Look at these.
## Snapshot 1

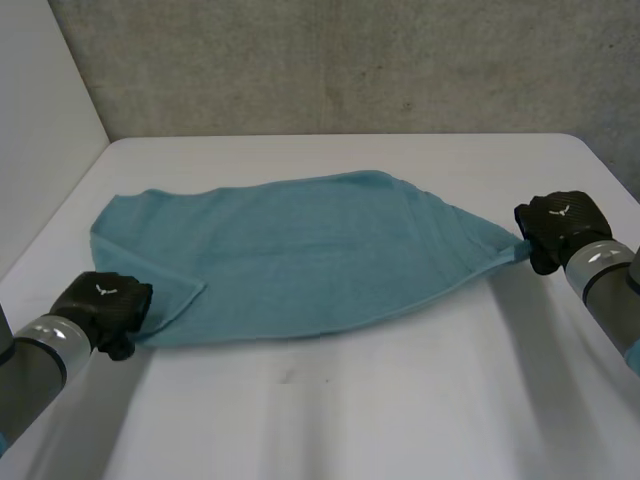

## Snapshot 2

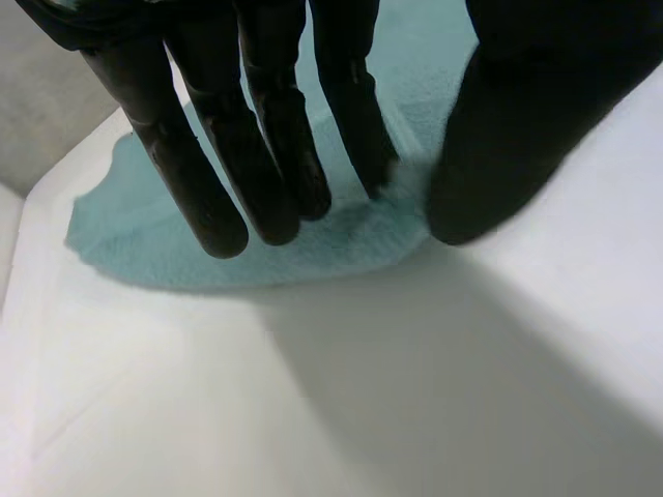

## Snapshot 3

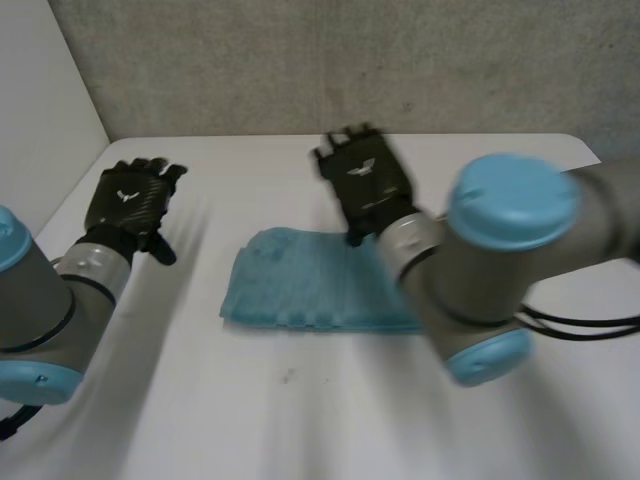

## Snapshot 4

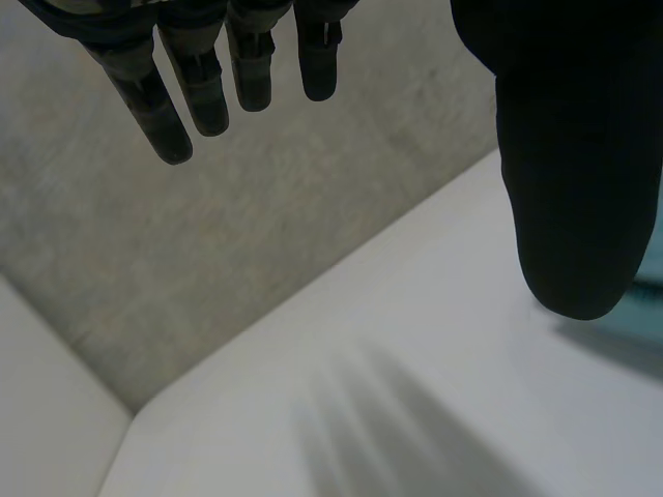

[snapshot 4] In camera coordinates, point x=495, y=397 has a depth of 25.1 cm.
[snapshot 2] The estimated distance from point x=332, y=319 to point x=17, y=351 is 31.5 cm.
